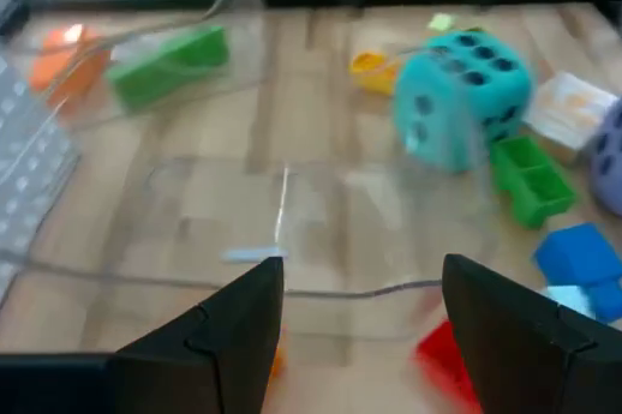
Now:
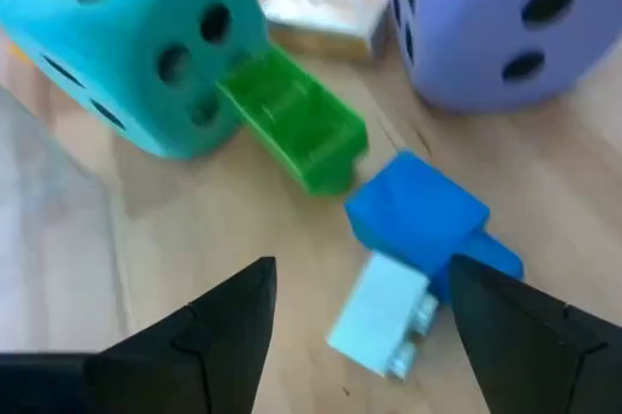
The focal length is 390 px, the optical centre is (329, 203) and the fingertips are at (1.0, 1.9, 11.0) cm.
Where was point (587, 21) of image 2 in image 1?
out of view
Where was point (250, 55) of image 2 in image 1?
[509, 134]
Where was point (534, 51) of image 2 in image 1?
out of view
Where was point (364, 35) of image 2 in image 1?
[574, 149]
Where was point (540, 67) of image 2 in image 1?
out of view
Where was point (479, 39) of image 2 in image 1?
out of view
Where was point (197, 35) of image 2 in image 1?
[499, 117]
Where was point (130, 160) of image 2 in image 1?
[404, 158]
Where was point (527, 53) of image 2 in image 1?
out of view
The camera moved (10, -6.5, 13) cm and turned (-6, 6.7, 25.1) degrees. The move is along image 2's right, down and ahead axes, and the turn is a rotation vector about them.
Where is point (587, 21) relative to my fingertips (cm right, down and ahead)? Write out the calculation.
In image 1: out of view, so can't triangulate
Depth by eye ≈ 13.7 cm
Right of the camera ≈ 9.2 cm
Down from the camera ≈ -6.5 cm
From the fingertips = (right, down, depth) - fingertips = (9.2, -6.5, 13.7) - (1.0, 1.9, 11.0) = (8.2, -8.4, 2.7) cm
Between the fingers? no
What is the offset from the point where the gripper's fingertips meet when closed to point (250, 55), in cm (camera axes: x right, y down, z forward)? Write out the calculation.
In image 1: (509, 134)
Lens distortion: small
With the camera's turn undone = (509, 134) rotated by (6, -6.7, -25.1) degrees = (409, 35)
Parallax in x = 409 - 250 = 159 px
Pixels from centre = 409 - 329 = 80 px
Depth = (focal length * move right - pixels from centre * move ahead) / parallax = (390 * 10 - 80 * 13) / 159 = (3900 - 1040) / 159 = 2860 / 159 = 18.0 cm
Right of the camera = (x - centre x) * depth / focal length = (250 - 329) * 18.0 / 390 = -3.6 cm
Down from the camera = (y - centre y) * depth / focal length = (55 - 203) * 18.0 / 390 = -6.8 cm
From the fingertips = (right, down, depth) - fingertips = (-3.6, -6.8, 18.0) - (1.0, 1.9, 11.0) = (-4.6, -8.7, 7.0) cm
Between the fingers? no
